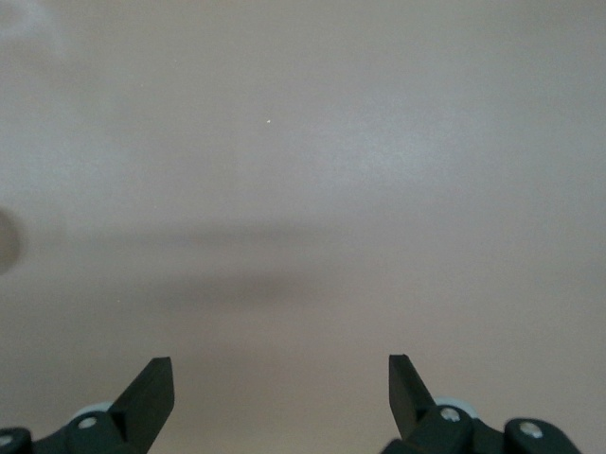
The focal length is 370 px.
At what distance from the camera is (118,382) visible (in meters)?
0.637

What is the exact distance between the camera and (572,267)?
22.66 inches

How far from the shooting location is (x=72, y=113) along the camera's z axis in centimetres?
58.7

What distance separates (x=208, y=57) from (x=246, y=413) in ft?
1.942

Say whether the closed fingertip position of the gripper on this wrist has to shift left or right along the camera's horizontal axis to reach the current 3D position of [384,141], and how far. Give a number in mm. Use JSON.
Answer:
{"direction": "right", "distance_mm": 134}

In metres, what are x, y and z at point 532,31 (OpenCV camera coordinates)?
(0.337, -0.292, 0.538)

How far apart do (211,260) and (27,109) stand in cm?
38.6

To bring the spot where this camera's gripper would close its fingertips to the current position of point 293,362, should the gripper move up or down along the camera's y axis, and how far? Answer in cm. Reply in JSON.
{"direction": "down", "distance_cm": 16.7}

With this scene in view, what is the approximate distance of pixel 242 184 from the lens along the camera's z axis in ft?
1.930

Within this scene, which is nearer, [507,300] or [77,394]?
[507,300]

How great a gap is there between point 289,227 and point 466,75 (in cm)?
35.8

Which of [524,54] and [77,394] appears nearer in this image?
[524,54]

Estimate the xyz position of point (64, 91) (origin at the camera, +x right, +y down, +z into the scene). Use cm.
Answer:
(-38.7, -22.1, 58.4)

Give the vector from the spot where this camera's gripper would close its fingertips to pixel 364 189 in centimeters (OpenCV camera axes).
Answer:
(10.3, -12.1, 41.6)

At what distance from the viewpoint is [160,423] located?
13.6 cm

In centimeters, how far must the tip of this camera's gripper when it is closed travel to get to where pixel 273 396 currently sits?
51.4

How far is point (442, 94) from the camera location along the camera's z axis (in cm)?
55.6

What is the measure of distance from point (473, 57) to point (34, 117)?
0.701 metres

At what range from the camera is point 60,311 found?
0.629m

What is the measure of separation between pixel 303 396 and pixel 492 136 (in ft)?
1.710

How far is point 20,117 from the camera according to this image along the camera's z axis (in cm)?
59.2

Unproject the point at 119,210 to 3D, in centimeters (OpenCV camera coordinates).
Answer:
(-30.7, -3.0, 60.4)

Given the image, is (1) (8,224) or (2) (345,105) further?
(1) (8,224)

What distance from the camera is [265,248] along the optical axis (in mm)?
598

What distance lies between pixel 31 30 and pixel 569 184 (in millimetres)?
874
